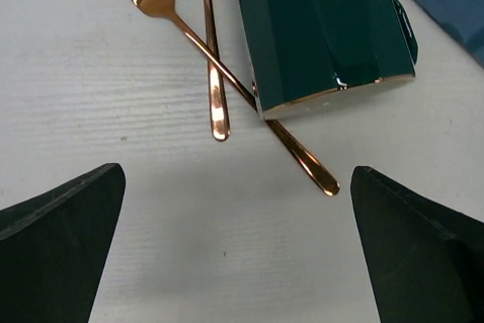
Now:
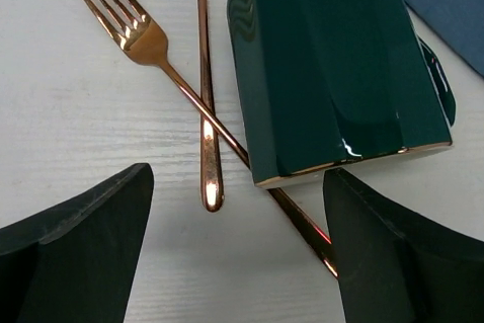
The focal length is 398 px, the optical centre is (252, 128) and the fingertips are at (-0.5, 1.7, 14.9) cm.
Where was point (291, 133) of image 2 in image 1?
[293, 69]
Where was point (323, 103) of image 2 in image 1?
[319, 46]
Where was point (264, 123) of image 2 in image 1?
[270, 63]
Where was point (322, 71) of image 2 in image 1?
[317, 20]
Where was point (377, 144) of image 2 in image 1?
[360, 76]
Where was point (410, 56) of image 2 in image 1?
[385, 8]
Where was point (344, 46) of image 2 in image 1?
[334, 0]
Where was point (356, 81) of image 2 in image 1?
[344, 28]
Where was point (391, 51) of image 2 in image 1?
[371, 4]
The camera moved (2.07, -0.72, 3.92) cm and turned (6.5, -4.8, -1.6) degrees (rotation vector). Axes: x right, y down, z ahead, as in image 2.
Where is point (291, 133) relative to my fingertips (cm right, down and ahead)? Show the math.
In image 1: (293, 69)
Lens distortion: small
With the camera's turn undone = (293, 69) rotated by (-6.5, 4.8, 1.6) degrees = (328, 116)
Parallax in x = 328 - 291 = 37 px
Pixels from centre = 328 - 252 = 76 px
Depth = (focal length · move right - pixels from centre · move ahead) / parallax = (398 · 2.07 - 76 · 3.92) / 37 = (823.86 - 297.92) / 37 = 525.94 / 37 = 14.2 cm
Right of the camera = (x - centre x) · depth / focal length = (291 - 252) · 14.2 / 398 = 1.4 cm
Down from the camera = (y - centre y) · depth / focal length = (133 - 128) · 14.2 / 398 = 0.2 cm
Offset = (right, down, depth) - fingertips = (1.4, 0.2, 14.2) - (-0.5, 1.7, 14.9) = (1.9, -1.5, -0.7) cm
Between the fingers? maybe
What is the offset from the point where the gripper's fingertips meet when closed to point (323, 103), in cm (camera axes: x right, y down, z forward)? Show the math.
In image 1: (319, 46)
Lens distortion: small
With the camera's turn undone = (319, 46) rotated by (-6.5, 4.8, 1.6) degrees = (354, 94)
Parallax in x = 354 - 323 = 31 px
Pixels from centre = 354 - 252 = 102 px
Depth = (focal length · move right - pixels from centre · move ahead) / parallax = (398 · 2.07 - 102 · 3.92) / 31 = (823.86 - 399.84) / 31 = 424.02 / 31 = 13.7 cm
Right of the camera = (x - centre x) · depth / focal length = (323 - 252) · 13.7 / 398 = 2.4 cm
Down from the camera = (y - centre y) · depth / focal length = (103 - 128) · 13.7 / 398 = -0.9 cm
Offset = (right, down, depth) - fingertips = (2.4, -0.9, 13.7) - (-0.5, 1.7, 14.9) = (2.9, -2.6, -1.2) cm
Between the fingers? no
